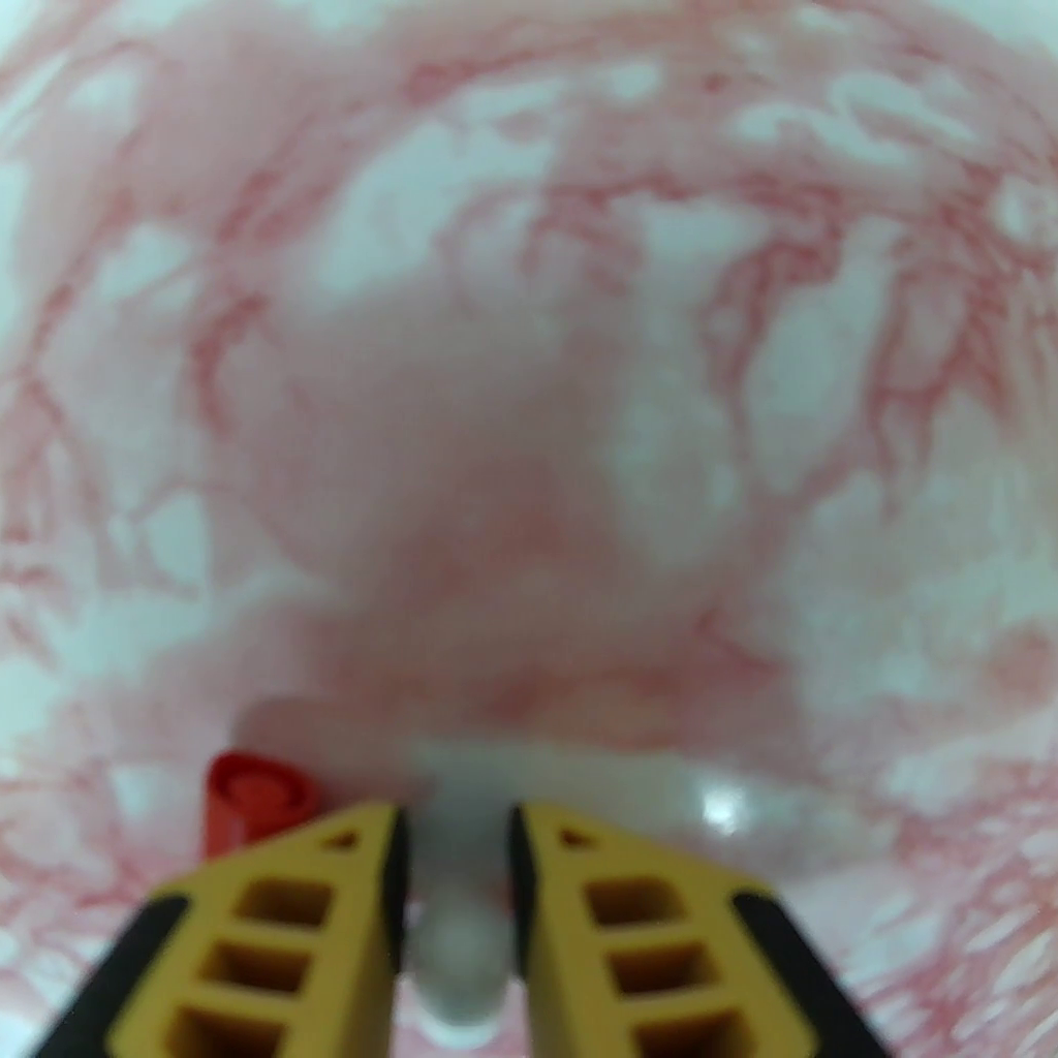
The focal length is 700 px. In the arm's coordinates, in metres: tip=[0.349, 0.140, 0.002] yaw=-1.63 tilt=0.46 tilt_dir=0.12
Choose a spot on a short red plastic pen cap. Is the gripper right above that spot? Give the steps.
Short red plastic pen cap: at (252, 799)
Spot straight below the gripper: (478, 830)
Offset right in the picture ≈ -0.031 m
Offset up in the picture ≈ 0.006 m
Picture right, in the arm's axes = (cos(yaw), sin(yaw)) = (cos(-1.63), sin(-1.63)) = (-0.059, -0.998)
Picture up, in the arm's axes = (-sin(yaw), cos(yaw)) = (0.998, -0.059)
Move = offset right · picture right + offset up · picture up = -0.031 · (-0.059, -0.998) + 0.006 · (0.998, -0.059) = (0.008, 0.031) m
Target = tip + move = (0.349, 0.140) + (0.008, 0.031) = (0.357, 0.171) m
Distance to move = √(0.008² + 0.031²) = 0.032 m
Lined up (within 0.02 m)? 0.032 ≥ 0.02, so no
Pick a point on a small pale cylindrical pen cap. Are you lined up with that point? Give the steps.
Small pale cylindrical pen cap: at (460, 937)
Spot straight below the gripper: (478, 830)
Offset right in the picture ≈ -0.003 m
Offset up in the picture ≈ -0.023 m
Picture right, in the arm's axes = (cos(yaw), sin(yaw)) = (cos(-1.63), sin(-1.63)) = (-0.059, -0.998)
Picture up, in the arm's axes = (-sin(yaw), cos(yaw)) = (0.998, -0.059)
Move = offset right · picture right + offset up · picture up = -0.003 · (-0.059, -0.998) + (-0.023) · (0.998, -0.059) = (-0.023, 0.004) m
Target = tip + move = (0.349, 0.140) + (-0.023, 0.004) = (0.326, 0.144) m
Distance to move = √((-0.023)² + 0.004²) = 0.023 m
Lined up (within 0.02 m)? 0.023 ≥ 0.02, so no
